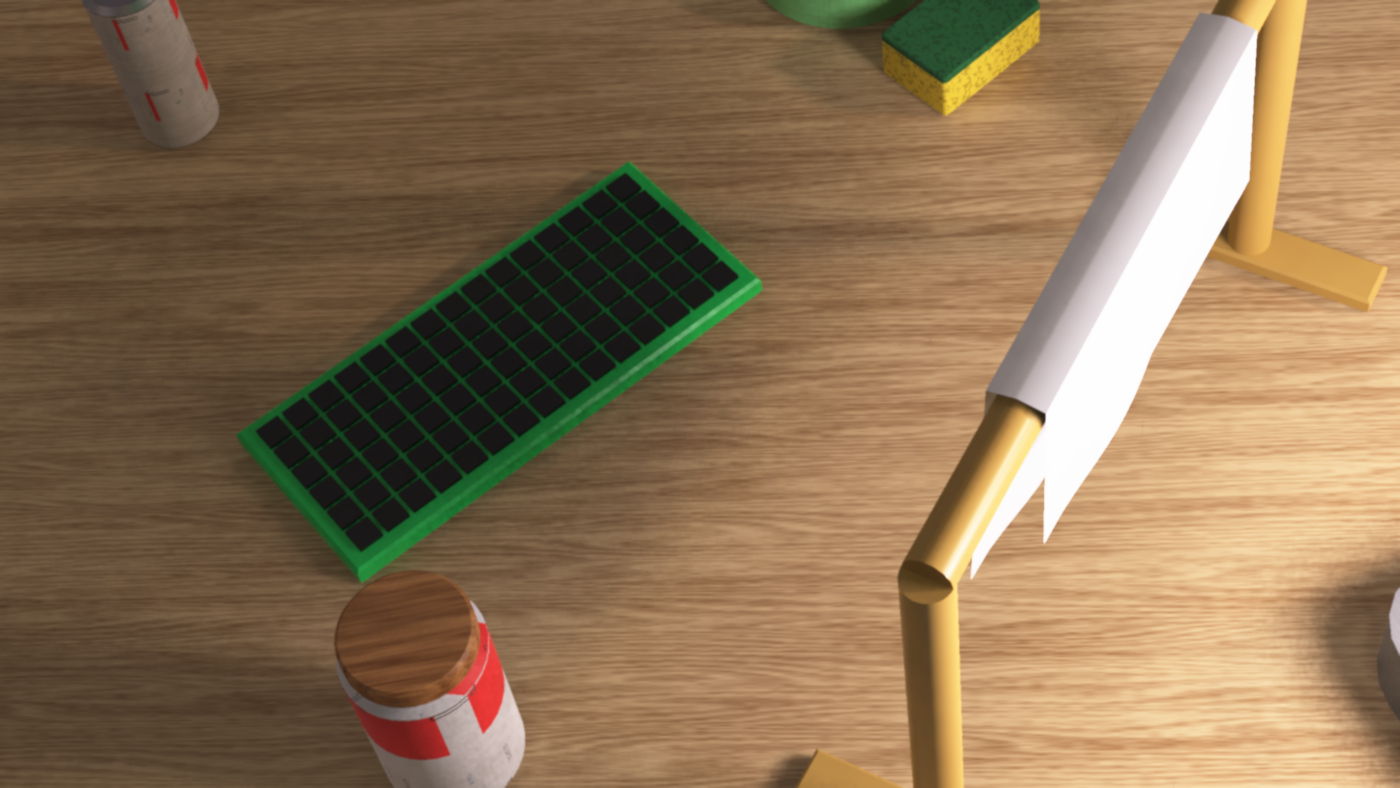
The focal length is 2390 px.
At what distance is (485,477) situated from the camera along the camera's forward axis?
4.541 ft

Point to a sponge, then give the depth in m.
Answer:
(957, 46), 1.499 m

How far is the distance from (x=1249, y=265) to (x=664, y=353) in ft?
1.15

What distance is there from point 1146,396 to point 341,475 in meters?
0.47

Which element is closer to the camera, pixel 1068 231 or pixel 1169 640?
pixel 1169 640

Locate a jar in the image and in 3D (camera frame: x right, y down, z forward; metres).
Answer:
(428, 684), at (-0.133, 0.143, 1.172)

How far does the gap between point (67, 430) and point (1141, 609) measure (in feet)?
2.13

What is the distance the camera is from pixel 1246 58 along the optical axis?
114.8 cm

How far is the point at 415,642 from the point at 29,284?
0.48m

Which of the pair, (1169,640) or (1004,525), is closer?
(1004,525)

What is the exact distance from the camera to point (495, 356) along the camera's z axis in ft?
4.70

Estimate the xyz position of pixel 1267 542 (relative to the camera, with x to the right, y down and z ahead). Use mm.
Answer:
(314, 82, 1322)

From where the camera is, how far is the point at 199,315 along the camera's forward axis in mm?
1490

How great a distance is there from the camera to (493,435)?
1.40 meters

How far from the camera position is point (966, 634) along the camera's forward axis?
51.56 inches

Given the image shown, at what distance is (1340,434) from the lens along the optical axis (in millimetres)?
1355

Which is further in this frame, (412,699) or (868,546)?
(868,546)

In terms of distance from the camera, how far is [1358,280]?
1.40 m

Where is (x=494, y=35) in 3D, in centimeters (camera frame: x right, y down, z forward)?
(-13.8, -24.0, 159.7)
